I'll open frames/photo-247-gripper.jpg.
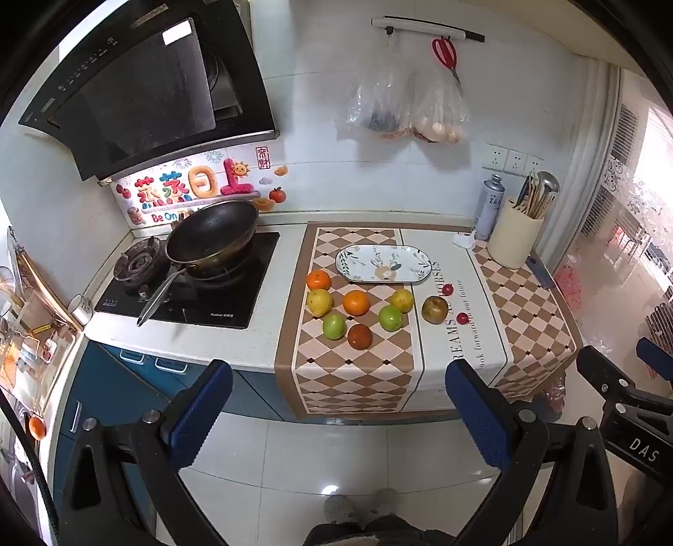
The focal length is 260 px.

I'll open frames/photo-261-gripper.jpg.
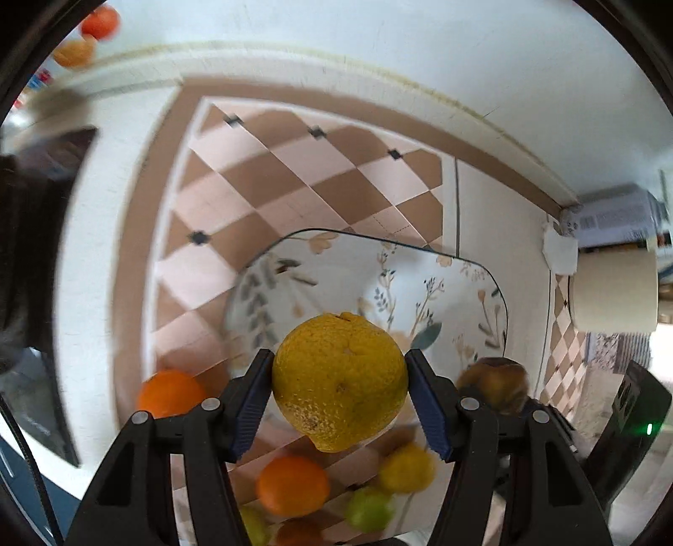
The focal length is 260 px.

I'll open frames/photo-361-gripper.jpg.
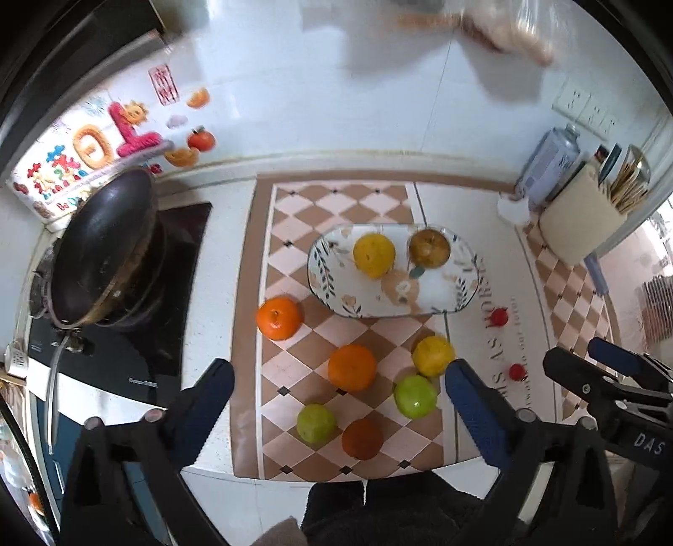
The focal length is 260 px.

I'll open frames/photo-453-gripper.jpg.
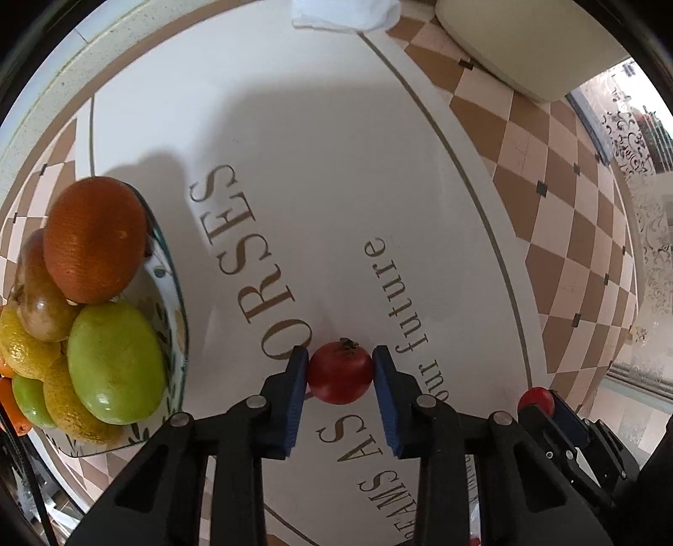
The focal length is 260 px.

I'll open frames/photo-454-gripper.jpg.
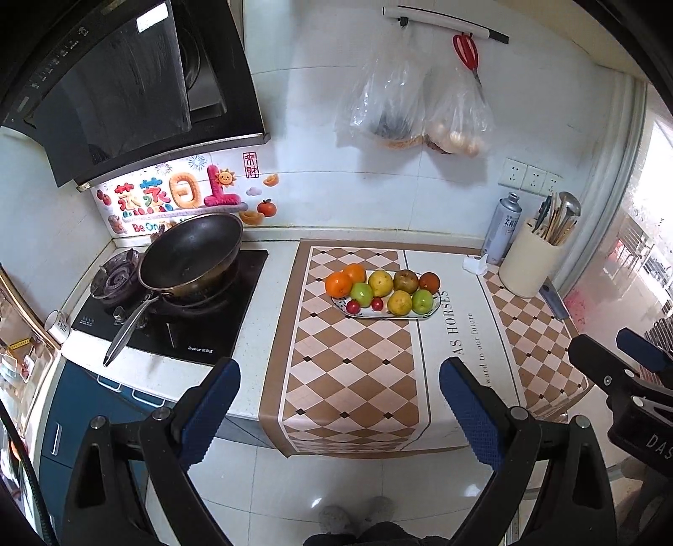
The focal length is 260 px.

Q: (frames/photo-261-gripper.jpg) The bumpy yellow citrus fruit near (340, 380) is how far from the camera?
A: 95 millimetres.
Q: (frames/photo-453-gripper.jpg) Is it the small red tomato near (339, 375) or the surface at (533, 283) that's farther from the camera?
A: The surface at (533, 283).
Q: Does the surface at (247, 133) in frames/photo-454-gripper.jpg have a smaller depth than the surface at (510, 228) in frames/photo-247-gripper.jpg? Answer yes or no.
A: Yes.
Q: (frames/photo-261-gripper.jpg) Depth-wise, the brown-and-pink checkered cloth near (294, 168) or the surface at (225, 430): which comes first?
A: The surface at (225, 430).
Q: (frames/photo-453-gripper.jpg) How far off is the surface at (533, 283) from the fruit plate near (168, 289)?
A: 223 millimetres.
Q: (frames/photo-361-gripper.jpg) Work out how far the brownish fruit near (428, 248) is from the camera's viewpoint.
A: 360 millimetres.
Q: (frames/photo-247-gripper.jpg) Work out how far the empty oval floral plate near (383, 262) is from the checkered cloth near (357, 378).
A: 354 millimetres.
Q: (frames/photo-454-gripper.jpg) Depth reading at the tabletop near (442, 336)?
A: 567 millimetres.
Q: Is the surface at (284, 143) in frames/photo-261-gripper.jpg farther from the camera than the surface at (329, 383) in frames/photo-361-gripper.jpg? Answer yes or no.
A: No.
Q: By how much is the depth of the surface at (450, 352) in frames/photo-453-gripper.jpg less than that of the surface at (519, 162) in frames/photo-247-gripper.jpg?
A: 525 millimetres.
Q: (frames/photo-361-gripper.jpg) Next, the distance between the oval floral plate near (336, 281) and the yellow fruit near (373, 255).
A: 75 millimetres.
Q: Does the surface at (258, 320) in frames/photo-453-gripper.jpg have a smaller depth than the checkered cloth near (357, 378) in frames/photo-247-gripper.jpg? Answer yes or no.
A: Yes.
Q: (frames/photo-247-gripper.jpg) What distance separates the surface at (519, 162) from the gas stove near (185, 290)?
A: 1203 millimetres.
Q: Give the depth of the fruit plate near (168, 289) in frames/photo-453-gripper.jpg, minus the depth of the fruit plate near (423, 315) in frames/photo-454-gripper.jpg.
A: -485 millimetres.
